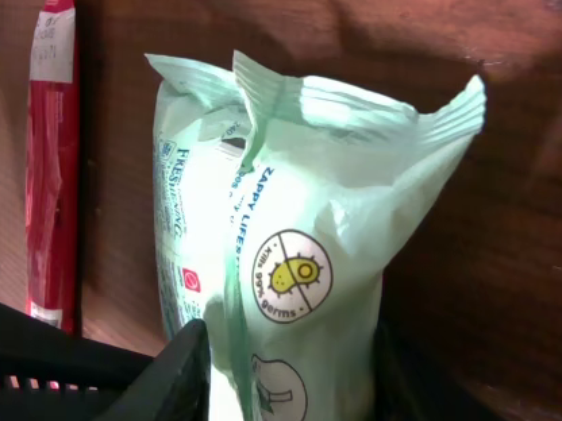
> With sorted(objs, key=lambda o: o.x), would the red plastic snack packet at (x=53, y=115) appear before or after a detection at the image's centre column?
before
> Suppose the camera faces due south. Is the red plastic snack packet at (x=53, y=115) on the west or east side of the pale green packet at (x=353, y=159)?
east
